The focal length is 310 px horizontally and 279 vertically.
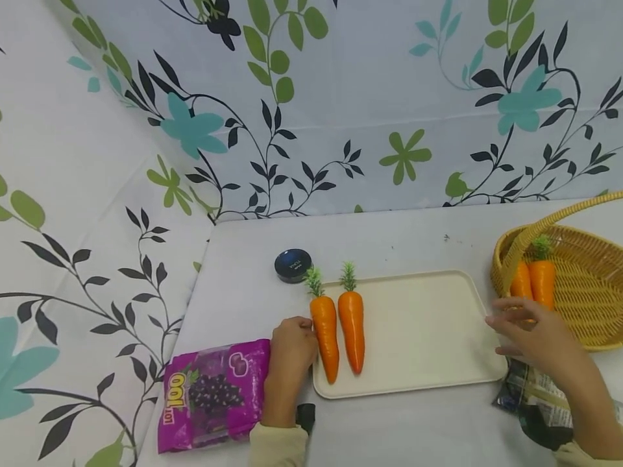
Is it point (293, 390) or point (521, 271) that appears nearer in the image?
point (293, 390)

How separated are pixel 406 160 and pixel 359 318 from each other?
0.345m

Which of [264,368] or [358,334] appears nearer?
[264,368]

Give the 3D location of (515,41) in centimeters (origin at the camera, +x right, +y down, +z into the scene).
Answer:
(29.7, -31.2, 42.1)

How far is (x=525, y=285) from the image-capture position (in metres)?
0.499

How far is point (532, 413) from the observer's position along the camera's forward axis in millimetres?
337

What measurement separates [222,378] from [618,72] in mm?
792

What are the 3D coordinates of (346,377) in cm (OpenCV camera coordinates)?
(5.6, 25.1, 48.8)

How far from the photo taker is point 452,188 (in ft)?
2.153

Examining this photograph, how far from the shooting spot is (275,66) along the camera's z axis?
1.541ft

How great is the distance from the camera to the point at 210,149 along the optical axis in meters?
0.601

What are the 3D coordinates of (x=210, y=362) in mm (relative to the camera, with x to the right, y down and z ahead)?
(-150, 215, 495)

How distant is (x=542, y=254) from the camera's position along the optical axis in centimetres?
53.2

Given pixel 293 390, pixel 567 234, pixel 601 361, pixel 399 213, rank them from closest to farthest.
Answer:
pixel 293 390, pixel 601 361, pixel 567 234, pixel 399 213

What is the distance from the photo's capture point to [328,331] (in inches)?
20.42

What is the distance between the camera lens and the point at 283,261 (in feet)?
2.047

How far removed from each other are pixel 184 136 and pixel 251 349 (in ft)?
1.342

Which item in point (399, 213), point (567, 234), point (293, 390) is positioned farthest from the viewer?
point (399, 213)

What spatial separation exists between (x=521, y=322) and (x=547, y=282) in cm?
13.7

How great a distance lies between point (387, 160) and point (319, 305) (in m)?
0.327

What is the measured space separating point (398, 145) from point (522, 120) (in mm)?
227

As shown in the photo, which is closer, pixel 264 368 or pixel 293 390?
pixel 293 390

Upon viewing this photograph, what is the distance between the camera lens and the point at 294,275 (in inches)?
24.21
